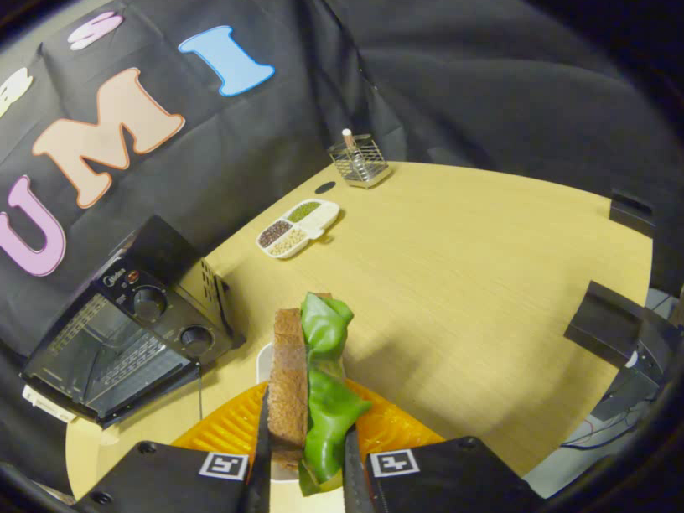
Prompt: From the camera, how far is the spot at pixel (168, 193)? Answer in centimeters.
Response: I'd estimate 58.7 cm.

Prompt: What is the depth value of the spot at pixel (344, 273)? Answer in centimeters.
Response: I'd estimate 34.1 cm.

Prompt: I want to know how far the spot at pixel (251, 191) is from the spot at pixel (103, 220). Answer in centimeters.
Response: Straight line: 42.4 cm.

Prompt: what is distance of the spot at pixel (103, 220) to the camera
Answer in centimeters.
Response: Close to 51.4 cm.

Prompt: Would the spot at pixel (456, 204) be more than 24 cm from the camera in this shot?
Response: yes

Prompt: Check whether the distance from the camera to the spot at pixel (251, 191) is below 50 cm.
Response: no

